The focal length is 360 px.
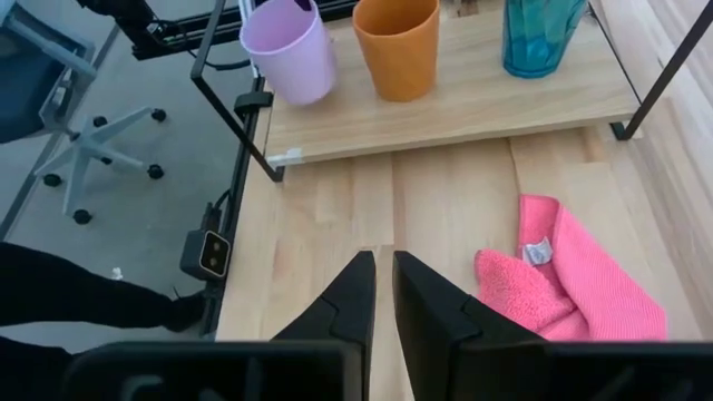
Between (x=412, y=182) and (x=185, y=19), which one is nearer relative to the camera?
(x=412, y=182)

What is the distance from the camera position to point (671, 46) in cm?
43.7

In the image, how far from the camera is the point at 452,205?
398mm

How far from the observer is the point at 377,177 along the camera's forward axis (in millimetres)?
437

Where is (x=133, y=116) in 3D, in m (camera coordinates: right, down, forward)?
(-1.093, -0.429, 1.767)

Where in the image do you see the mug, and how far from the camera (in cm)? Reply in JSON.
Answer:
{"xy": [292, 50], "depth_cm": 35.4}

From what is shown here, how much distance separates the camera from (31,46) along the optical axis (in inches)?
50.69

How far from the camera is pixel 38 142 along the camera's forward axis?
1971 millimetres

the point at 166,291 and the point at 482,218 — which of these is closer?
the point at 482,218

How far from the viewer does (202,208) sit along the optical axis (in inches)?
58.72

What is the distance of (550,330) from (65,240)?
6.329ft

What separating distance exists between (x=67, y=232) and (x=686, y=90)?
81.13 inches

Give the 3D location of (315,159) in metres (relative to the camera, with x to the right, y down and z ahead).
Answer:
(-0.045, -0.051, 0.424)

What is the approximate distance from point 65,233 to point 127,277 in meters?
0.469

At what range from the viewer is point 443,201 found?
0.404 meters

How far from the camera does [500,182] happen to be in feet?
1.312

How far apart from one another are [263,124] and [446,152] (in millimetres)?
257
